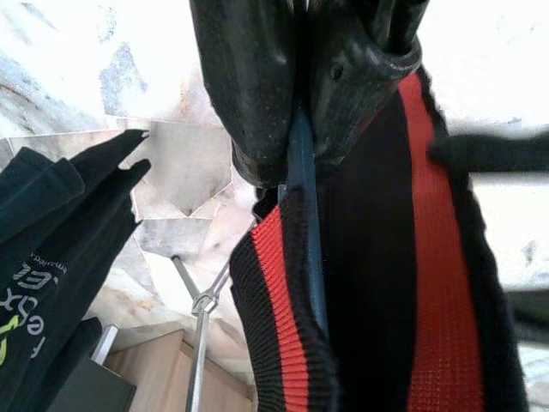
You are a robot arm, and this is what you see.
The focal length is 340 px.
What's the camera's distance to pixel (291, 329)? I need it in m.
about 0.068 m

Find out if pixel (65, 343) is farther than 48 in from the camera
nope

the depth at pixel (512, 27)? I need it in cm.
about 73.3 cm

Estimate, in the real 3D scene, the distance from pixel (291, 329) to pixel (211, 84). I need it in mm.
about 49 mm

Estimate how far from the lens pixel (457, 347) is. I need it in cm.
about 8.6 cm

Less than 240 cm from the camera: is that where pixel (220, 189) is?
yep

